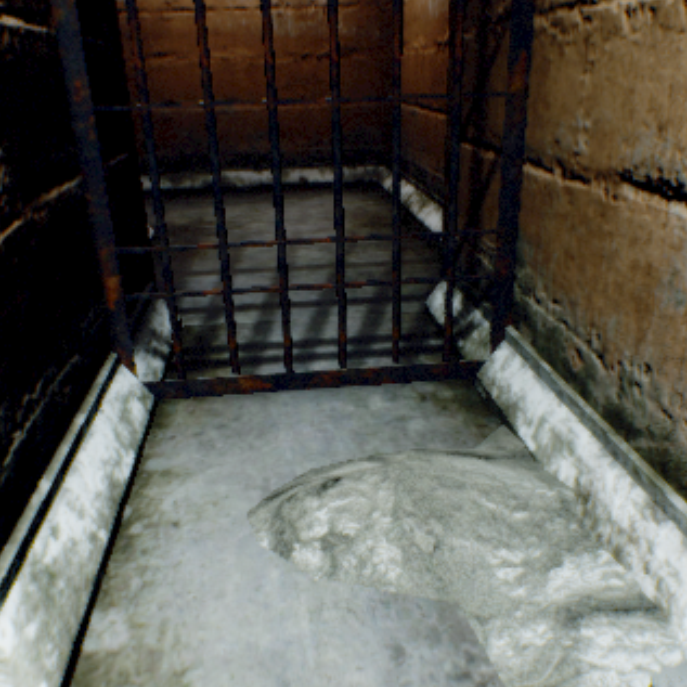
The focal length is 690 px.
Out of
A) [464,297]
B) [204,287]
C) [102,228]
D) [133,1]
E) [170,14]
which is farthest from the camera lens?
[170,14]

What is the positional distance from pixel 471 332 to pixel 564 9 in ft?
3.03

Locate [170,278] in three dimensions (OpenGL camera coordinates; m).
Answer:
(-0.45, 0.16, -1.82)

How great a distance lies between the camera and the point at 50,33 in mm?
1550

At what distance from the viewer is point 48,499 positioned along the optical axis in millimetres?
1207

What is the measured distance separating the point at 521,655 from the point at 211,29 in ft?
17.1

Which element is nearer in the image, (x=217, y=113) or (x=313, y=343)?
(x=313, y=343)

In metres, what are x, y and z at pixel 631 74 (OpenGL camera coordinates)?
(0.50, 0.46, -1.25)

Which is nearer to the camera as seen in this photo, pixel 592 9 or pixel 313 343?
pixel 592 9

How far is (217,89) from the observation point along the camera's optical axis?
5413 mm

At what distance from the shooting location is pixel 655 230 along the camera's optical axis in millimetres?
1187

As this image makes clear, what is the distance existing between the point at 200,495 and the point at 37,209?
2.18 feet

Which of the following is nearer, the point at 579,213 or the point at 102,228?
the point at 579,213

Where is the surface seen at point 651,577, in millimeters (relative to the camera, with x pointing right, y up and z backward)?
(499, -383, -1103)

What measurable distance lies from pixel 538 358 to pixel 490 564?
0.65 m

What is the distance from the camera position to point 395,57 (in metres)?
1.70

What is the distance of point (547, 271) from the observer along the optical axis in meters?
1.67

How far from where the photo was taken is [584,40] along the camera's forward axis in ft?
4.68

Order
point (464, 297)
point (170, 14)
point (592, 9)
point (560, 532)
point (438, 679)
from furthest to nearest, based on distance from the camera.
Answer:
point (170, 14) → point (464, 297) → point (592, 9) → point (560, 532) → point (438, 679)

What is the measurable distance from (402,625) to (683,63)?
98 centimetres

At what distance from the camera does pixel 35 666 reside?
3.13ft

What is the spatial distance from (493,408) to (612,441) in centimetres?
51

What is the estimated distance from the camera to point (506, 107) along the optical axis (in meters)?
1.73
